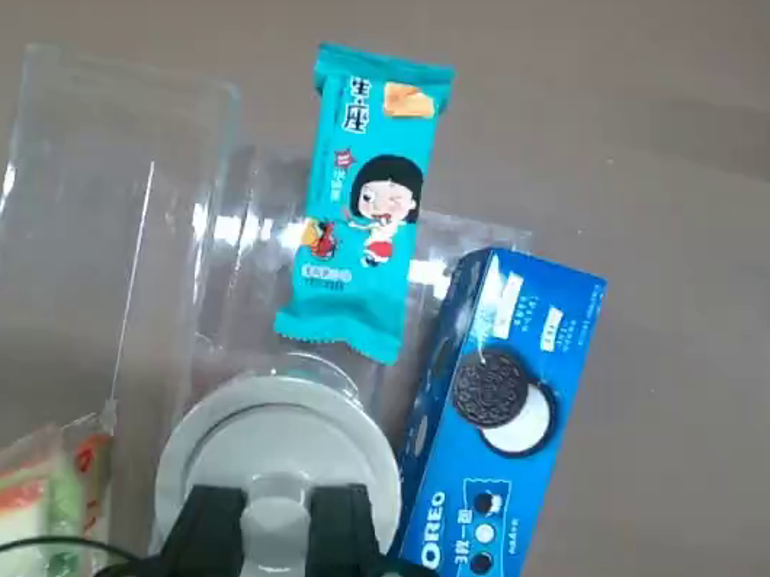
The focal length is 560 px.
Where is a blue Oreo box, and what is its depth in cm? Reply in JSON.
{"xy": [519, 313], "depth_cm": 27.1}
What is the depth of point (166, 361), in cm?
34.6
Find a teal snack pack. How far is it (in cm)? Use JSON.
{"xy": [384, 105], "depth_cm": 22.5}
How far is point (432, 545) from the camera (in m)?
0.271
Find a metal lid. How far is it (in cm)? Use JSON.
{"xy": [273, 436], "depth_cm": 16.0}
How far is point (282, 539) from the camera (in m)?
0.145
